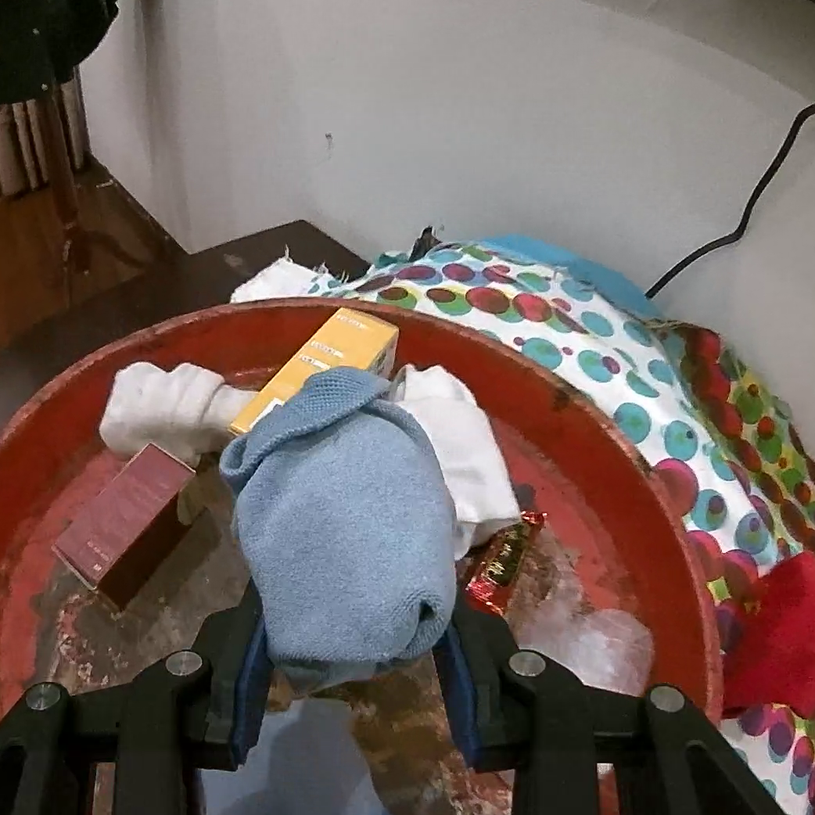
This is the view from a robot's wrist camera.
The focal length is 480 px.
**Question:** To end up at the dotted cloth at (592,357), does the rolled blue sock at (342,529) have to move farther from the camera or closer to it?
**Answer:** Farther

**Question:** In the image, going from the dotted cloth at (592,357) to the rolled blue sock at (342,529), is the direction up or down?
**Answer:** Down

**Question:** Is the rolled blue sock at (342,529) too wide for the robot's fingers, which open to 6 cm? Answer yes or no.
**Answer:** No

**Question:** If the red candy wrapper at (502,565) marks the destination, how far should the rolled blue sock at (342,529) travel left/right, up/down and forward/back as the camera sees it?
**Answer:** 6.1 cm right / 3.0 cm down / 8.7 cm forward

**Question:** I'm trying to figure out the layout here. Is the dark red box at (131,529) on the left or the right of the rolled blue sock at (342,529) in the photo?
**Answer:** Left

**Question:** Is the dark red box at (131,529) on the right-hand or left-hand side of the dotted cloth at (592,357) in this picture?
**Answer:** Left

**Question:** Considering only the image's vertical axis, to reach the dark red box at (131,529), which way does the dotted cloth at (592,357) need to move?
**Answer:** Down

